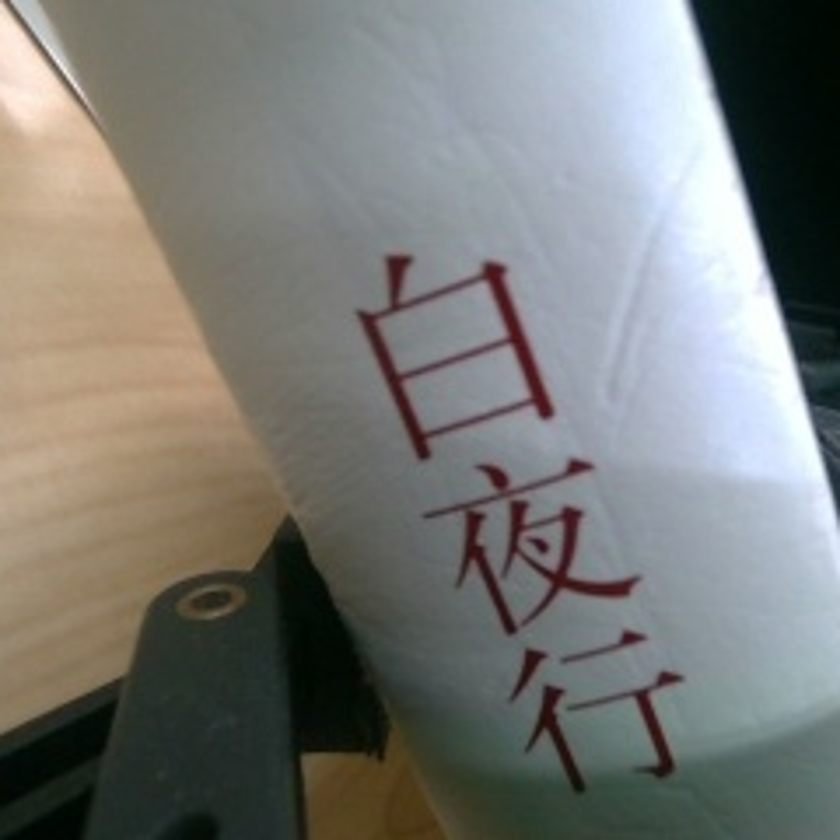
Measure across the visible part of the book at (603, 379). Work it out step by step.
Real size: about 4.4 cm
Endpoints: (281, 476), (780, 327)
Size in the image = sqrt((780 - 281)^2 + (476 - 327)^2) = 521 px
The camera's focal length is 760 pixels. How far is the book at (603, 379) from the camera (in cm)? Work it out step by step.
Distance = focal length * real size / size in the image = 760 * 4.4 / 521 = 6.4 cm
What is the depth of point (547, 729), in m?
0.068
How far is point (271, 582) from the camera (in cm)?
7.2
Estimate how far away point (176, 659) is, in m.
0.062
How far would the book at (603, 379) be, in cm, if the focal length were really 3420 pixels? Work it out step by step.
Distance = focal length * real size / size in the image = 3420 * 4.4 / 521 = 28.9 cm
